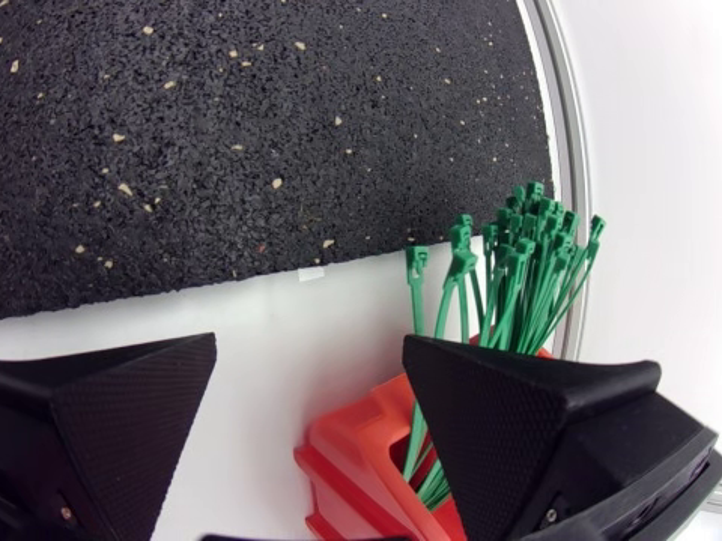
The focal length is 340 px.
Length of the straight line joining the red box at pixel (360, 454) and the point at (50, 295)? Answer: 136 mm
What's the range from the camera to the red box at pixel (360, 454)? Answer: 123 mm
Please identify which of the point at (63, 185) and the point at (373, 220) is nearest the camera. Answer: the point at (63, 185)
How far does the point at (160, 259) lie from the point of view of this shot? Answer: 115 mm
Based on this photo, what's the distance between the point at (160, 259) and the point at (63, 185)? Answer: 49 mm
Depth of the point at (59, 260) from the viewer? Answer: 89 mm
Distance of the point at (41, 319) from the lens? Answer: 90 mm
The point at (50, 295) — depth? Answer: 88 mm
